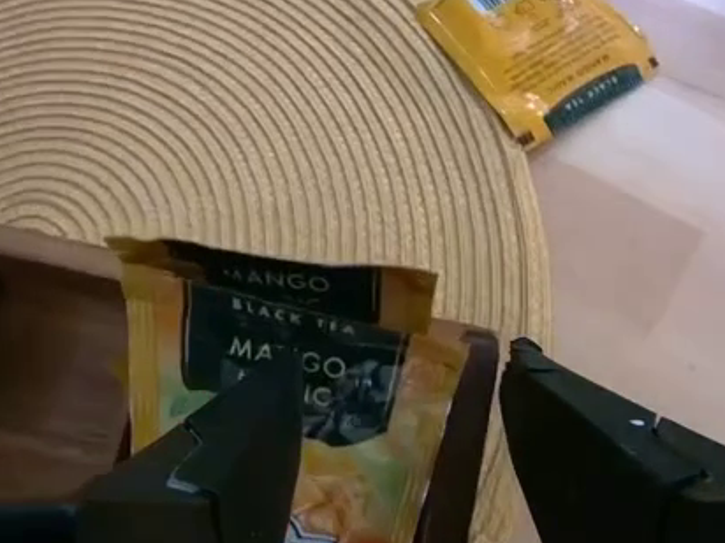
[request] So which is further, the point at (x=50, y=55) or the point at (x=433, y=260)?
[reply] point at (x=50, y=55)
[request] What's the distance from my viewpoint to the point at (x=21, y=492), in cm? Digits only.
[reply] 17.5
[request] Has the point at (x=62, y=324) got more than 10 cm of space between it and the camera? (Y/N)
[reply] Y
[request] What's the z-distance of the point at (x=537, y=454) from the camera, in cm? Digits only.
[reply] 8.9
